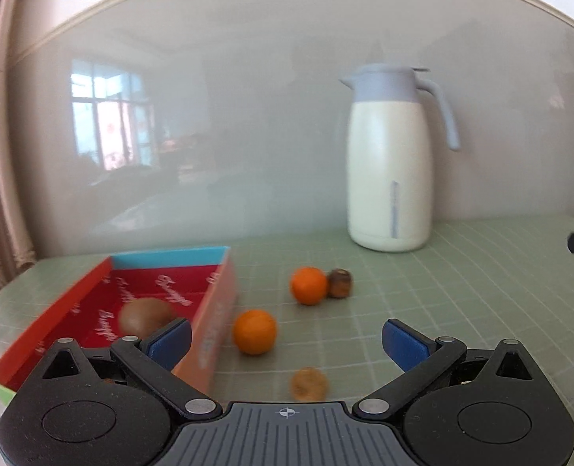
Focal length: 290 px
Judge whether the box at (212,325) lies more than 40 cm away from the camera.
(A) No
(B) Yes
(A) No
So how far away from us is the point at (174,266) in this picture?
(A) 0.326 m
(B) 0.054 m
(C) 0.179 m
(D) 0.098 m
(A) 0.326 m
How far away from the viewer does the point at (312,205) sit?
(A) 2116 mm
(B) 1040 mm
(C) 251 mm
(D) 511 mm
(D) 511 mm
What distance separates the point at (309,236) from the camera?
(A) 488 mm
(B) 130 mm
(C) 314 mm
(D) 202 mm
(A) 488 mm
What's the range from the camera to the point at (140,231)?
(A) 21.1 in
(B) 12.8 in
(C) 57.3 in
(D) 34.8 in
(A) 21.1 in
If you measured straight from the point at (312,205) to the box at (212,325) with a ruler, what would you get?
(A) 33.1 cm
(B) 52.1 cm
(A) 33.1 cm
